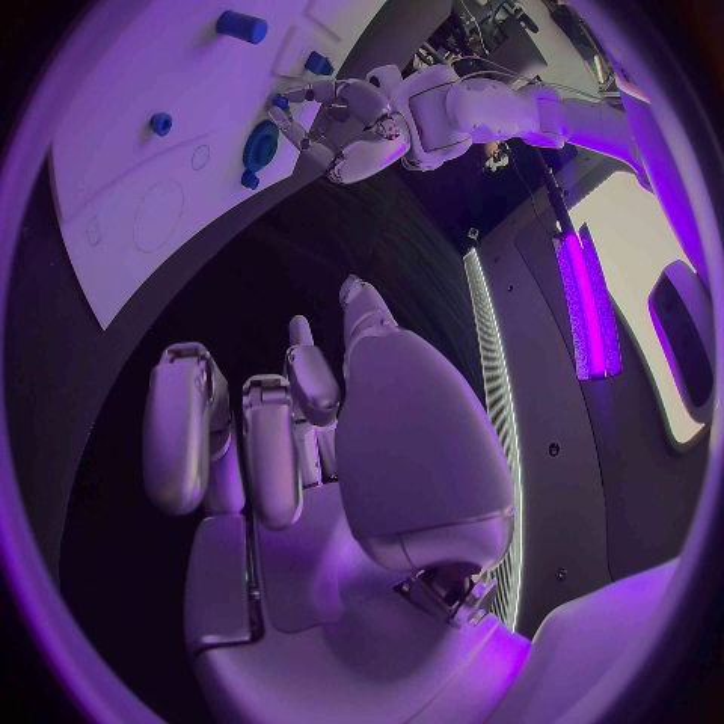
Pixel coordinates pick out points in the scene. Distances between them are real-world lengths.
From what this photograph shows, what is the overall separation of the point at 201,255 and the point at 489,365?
90.92 inches

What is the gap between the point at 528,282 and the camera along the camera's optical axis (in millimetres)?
1690

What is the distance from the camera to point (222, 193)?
200 mm

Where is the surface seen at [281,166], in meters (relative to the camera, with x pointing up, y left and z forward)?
(0.287, 0.138, 0.296)

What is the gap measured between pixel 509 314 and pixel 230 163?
2.460 meters

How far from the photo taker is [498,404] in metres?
1.616

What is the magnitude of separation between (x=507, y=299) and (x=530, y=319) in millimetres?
388

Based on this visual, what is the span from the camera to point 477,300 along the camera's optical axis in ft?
7.599

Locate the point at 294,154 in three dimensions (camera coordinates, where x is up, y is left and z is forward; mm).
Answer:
(317, 117, 304)

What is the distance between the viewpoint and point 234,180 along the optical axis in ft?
0.670

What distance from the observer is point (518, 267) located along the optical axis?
6.108 feet

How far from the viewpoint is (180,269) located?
22.0 centimetres

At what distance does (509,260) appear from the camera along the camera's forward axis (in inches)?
79.27

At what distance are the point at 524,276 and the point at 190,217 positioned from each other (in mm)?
2699

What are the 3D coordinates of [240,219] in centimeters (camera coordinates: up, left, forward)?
(21.2, 21.6, 31.0)

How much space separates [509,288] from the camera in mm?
1908
